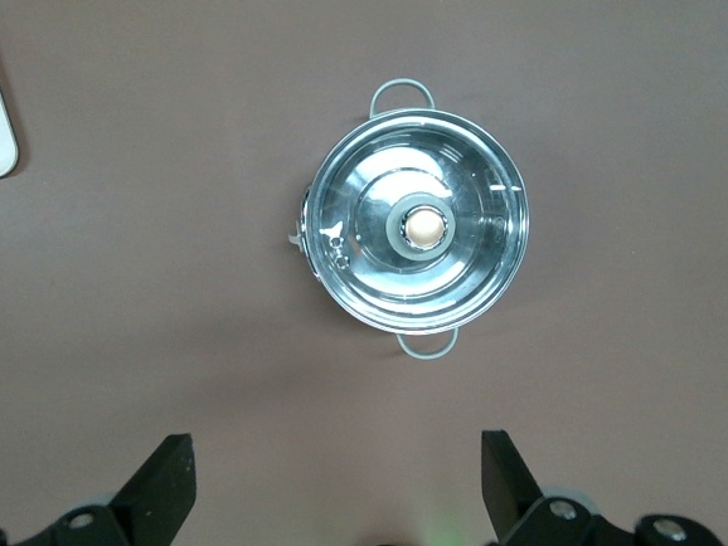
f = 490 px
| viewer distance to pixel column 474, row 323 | 67.2 cm |
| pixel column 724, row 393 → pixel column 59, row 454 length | 95.1 cm |
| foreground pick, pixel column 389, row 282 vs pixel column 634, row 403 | pixel column 389, row 282 |
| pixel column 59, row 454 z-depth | 68.5 cm |
